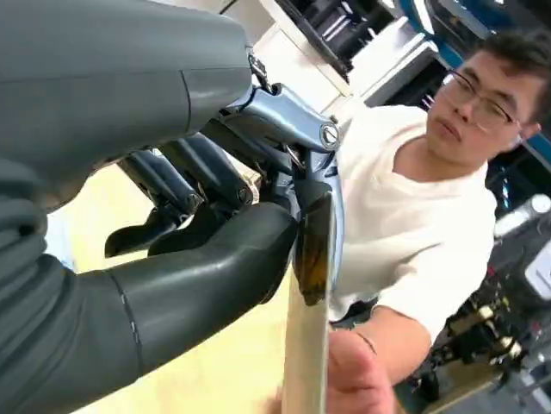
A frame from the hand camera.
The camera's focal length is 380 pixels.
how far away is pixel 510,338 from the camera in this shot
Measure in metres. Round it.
1.75 m
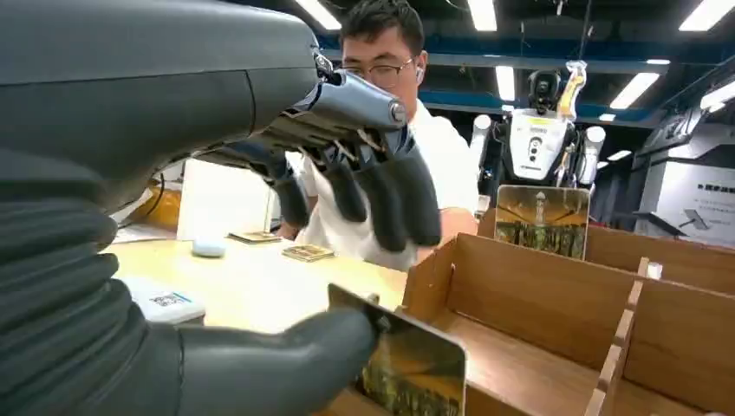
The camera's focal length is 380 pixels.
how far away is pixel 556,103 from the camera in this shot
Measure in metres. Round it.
1.89 m
